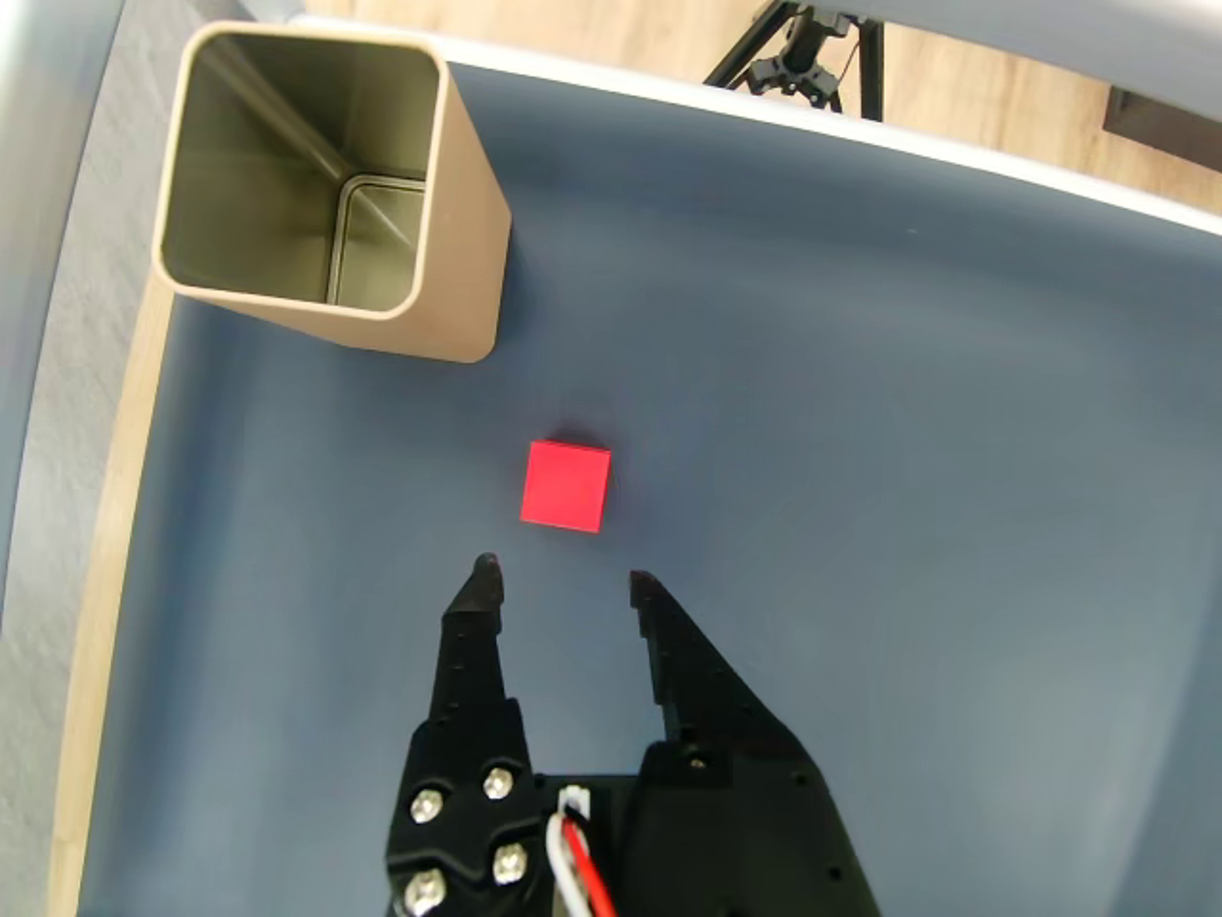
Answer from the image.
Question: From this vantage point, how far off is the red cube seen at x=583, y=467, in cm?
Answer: ~16.9 cm.

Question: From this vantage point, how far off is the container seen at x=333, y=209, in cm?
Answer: ~18.5 cm.

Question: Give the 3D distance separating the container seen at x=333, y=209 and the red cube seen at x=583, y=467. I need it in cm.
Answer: ~14.3 cm.

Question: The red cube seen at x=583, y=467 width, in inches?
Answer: ~1.1 in.

